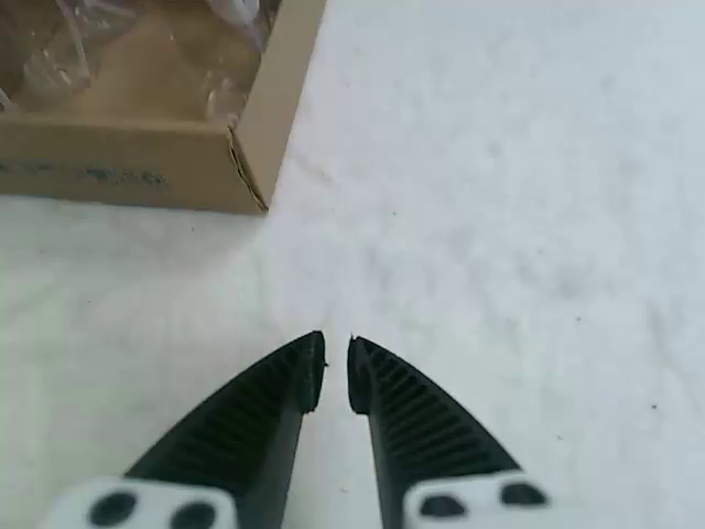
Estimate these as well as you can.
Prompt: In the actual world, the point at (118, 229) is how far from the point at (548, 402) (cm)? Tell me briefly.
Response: The real-world distance between the point at (118, 229) and the point at (548, 402) is approximately 19.0 cm.

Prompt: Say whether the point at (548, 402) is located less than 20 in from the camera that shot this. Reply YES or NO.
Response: YES.

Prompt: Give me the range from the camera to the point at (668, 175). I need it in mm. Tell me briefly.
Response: Along the camera's viewing axis, the point at (668, 175) is 207 mm out.

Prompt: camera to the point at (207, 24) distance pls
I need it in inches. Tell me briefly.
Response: Relative to the camera, the point at (207, 24) sits at a depth of 10.9 in.

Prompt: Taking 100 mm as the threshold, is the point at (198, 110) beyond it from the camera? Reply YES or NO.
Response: YES.

